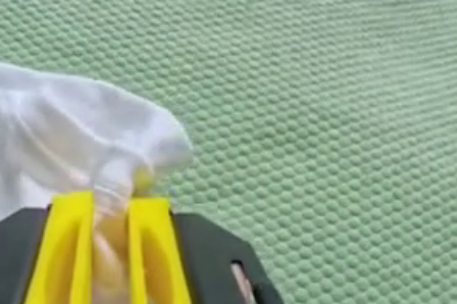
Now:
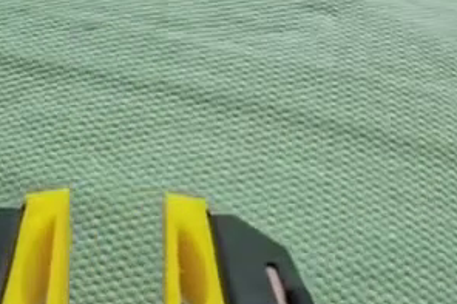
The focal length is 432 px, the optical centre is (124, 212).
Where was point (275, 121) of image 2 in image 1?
out of view
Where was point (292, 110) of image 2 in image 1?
out of view
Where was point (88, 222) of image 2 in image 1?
out of view
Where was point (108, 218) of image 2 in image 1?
out of view
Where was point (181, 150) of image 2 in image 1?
out of view
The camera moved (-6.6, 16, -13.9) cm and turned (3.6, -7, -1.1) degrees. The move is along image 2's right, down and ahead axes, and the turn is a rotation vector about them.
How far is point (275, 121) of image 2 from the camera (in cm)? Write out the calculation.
Match in image 1: out of view, so can't triangulate
Depth ~ 29.7 cm
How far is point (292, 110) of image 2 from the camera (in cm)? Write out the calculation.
Match in image 1: out of view, so can't triangulate
Depth ~ 29.8 cm
